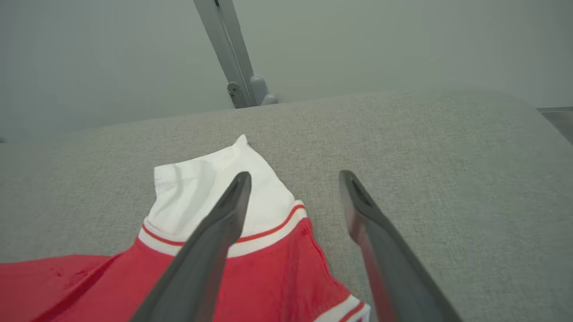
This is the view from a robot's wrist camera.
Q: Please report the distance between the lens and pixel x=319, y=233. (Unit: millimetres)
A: The distance between the lens and pixel x=319, y=233 is 178 mm.
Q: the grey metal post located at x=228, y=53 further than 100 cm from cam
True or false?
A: false
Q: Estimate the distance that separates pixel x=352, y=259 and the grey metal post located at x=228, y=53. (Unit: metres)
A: The vector from pixel x=352, y=259 to the grey metal post located at x=228, y=53 has a length of 0.469 m.
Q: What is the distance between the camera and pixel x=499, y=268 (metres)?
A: From the viewpoint of this photo, pixel x=499, y=268 is 0.153 m away.
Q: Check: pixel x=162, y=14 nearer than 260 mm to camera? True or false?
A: false
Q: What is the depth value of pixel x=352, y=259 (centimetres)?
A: The depth of pixel x=352, y=259 is 16.5 cm.
